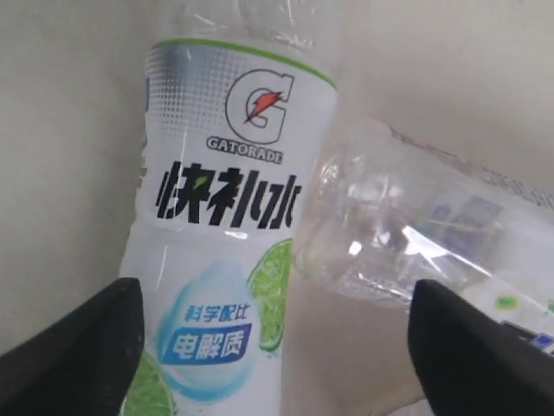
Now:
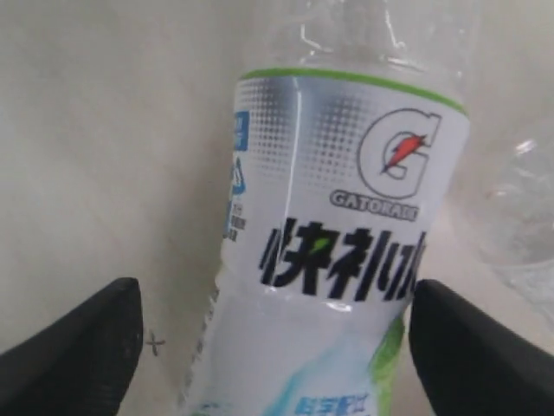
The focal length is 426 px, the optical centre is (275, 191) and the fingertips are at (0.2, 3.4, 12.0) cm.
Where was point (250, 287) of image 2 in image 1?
[149, 221]
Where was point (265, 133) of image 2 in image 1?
[159, 93]
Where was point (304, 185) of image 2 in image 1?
[186, 134]
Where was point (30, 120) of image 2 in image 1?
out of view
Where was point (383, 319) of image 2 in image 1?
[258, 244]
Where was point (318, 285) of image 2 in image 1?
[200, 215]
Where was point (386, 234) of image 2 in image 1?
[254, 173]
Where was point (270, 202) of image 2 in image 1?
[163, 150]
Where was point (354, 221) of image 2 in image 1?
[226, 161]
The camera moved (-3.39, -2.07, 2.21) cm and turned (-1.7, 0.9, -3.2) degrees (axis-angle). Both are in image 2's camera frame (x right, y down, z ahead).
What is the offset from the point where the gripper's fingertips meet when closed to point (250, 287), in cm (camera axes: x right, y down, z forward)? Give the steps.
Match in image 1: (149, 221)
Lens distortion: small
Without the rotation = (149, 221) rotated by (1.7, -0.9, 3.2) degrees = (141, 201)
Shift in x = 141 - 250 = -109 px
Pixels from centre = 141 - 275 = -134 px
Depth = (focal length · move right - pixels from centre · move ahead) / shift = (426 · (-3.39) - (-134) · 2.21) / (-109) = (-1444.14 - (-296.14)) / (-109) = -1148 / (-109) = 10.5 cm
Right of the camera = (x - centre x) · depth / focal length = (250 - 275) · 10.5 / 426 = -0.6 cm
Down from the camera = (y - centre y) · depth / focal length = (287 - 191) · 10.5 / 426 = 2.4 cm
From the fingertips = (right, down, depth) - fingertips = (-0.6, 2.4, 10.5) - (0.2, 3.4, 12.0) = (-0.8, -1.0, -1.5) cm
Is that point where the fingertips would close? maybe
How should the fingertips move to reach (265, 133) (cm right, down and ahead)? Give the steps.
Match in image 1: (159, 93)
Lens distortion: small
Without the rotation = (159, 93) rotated by (1.7, -0.9, 3.2) degrees = (157, 73)
Shift in x = 157 - 265 = -108 px
Pixels from centre = 157 - 275 = -118 px
Depth = (focal length · move right - pixels from centre · move ahead) / shift = (426 · (-3.39) - (-118) · 2.21) / (-108) = (-1444.14 - (-260.78)) / (-108) = -1183.36 / (-108) = 11.0 cm
Right of the camera = (x - centre x) · depth / focal length = (265 - 275) · 11.0 / 426 = -0.3 cm
Down from the camera = (y - centre y) · depth / focal length = (133 - 191) · 11.0 / 426 = -1.5 cm
From the fingertips = (right, down, depth) - fingertips = (-0.3, -1.5, 11.0) - (0.2, 3.4, 12.0) = (-0.5, -4.9, -1.0) cm
Is that point where the fingertips would close? no
